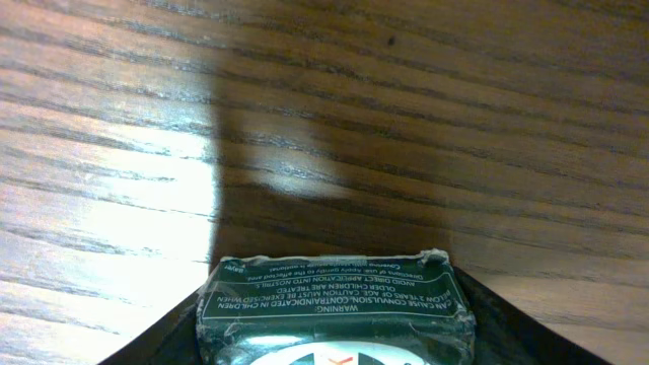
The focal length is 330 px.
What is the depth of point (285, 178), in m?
0.080
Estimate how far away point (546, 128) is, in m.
0.075
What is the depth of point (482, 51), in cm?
6.7
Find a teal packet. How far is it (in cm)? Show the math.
Pixel: (328, 309)
Endpoints: (197, 307), (467, 307)
Size in pixels = 467 - 197 = 270 px
Real size: about 6.0 cm
Depth = focal length * real size / size in pixels = 330 * 6.0 / 270 = 7.3 cm
